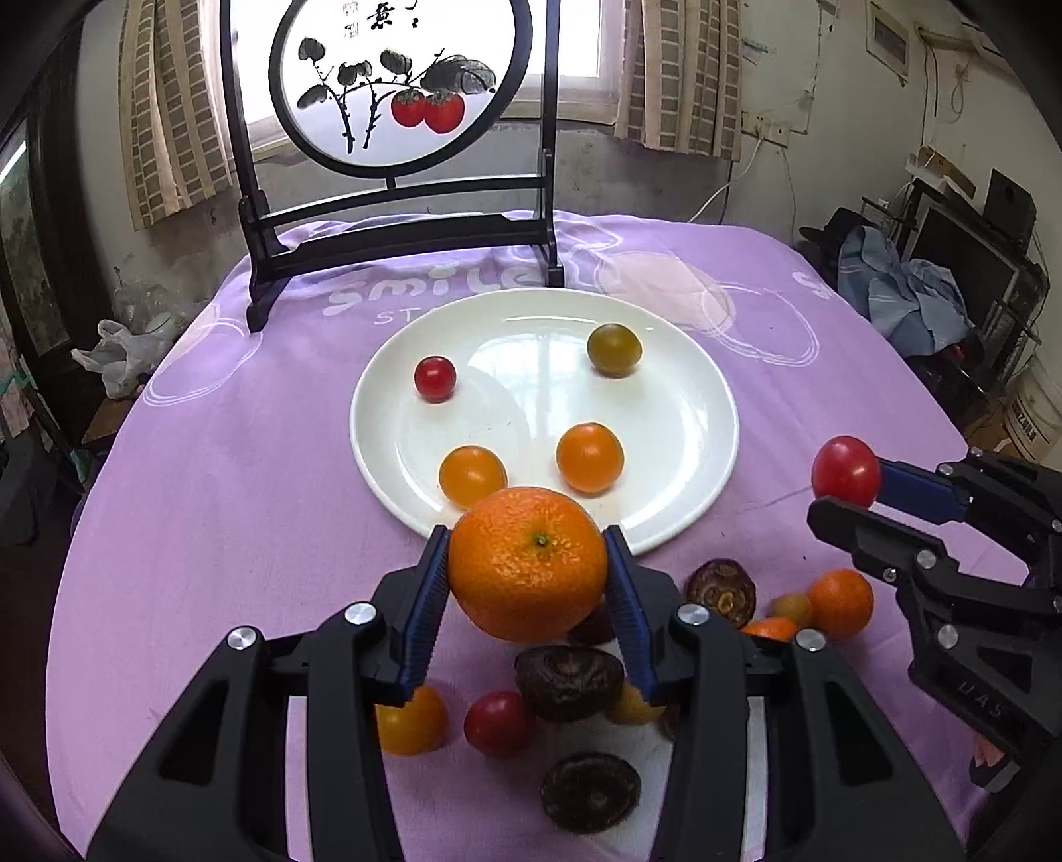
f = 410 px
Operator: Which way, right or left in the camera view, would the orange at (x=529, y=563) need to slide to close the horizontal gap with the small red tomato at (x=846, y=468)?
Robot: right
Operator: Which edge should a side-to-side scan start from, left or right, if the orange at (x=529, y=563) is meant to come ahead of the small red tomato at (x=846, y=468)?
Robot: left
